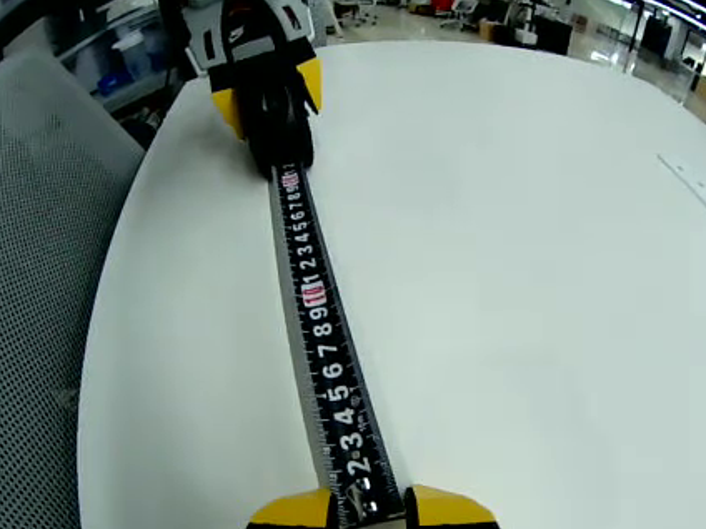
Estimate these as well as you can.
Of the two, the numbered blade at pixel (325, 338) and the case at pixel (275, 110), the one nearest the camera is the numbered blade.
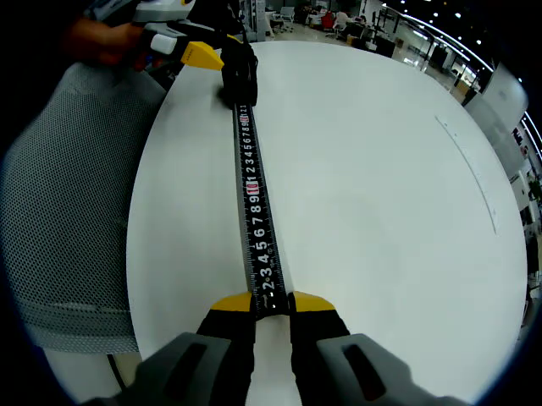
Of the two, the spot at (257, 352) and the spot at (389, 264), the one nearest the camera is the spot at (257, 352).
